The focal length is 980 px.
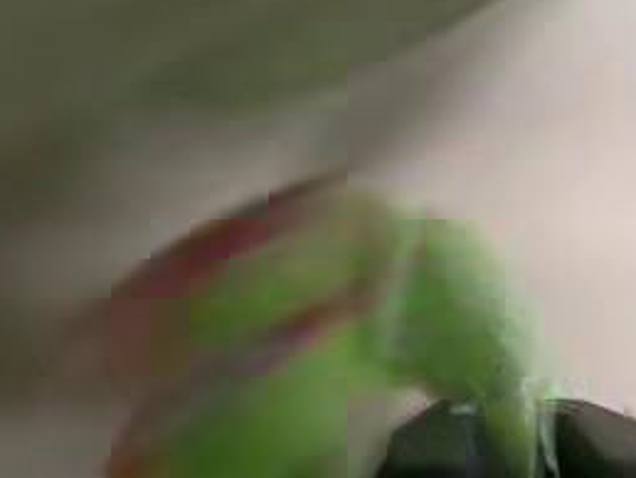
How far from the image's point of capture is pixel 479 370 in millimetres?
98

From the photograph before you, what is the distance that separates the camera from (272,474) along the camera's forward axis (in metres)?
0.10

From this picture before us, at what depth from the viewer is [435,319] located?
10.2cm

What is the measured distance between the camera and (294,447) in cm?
9.6

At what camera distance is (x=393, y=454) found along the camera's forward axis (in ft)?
0.26

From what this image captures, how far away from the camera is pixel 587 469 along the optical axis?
76 mm

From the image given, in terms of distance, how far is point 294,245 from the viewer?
109 mm

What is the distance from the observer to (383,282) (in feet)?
0.34
